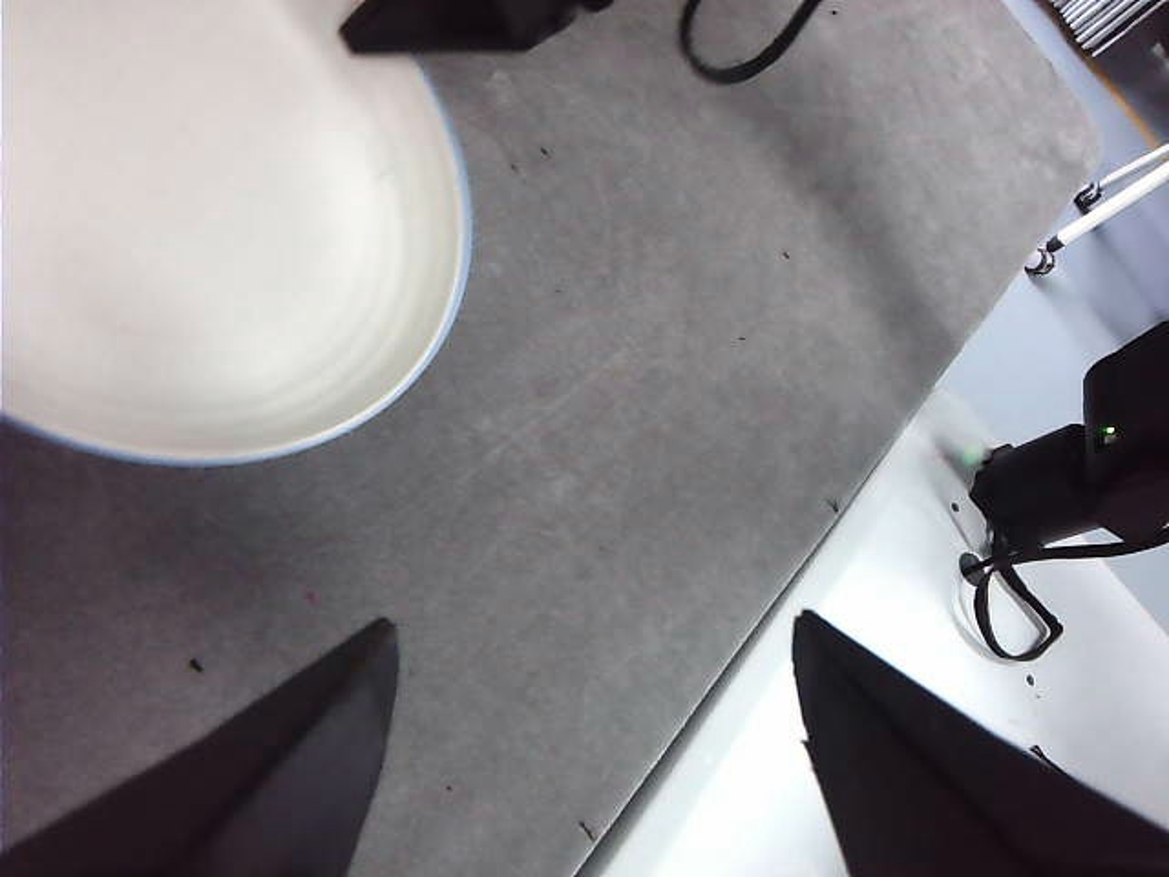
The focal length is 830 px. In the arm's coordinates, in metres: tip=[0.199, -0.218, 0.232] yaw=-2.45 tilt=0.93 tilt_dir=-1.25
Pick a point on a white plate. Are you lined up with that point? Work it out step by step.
White plate: at (238, 214)
Where the gripper would land if lowered vertically: (342, 780)
Offset right in the image ≈ -0.071 m
Offset up in the image ≈ 0.163 m
Image right, in the arm's axes = (cos(yaw), sin(yaw)) = (cos(-2.45), sin(-2.45)) = (-0.770, -0.638)
Image up, in the arm's axes = (-sin(yaw), cos(yaw)) = (0.638, -0.770)
Move = offset right * image right + offset up * image up = -0.071 * (-0.770, -0.638) + 0.163 * (0.638, -0.770) = (0.159, -0.080) m
Goal = tip + move = (0.199, -0.218) + (0.159, -0.080) = (0.358, -0.298) m
Distance to move = sqrt(0.159^2 + (-0.080)^2) = 0.178 m
Lined up (within 0.02 m)? 0.178 >= 0.02, so no
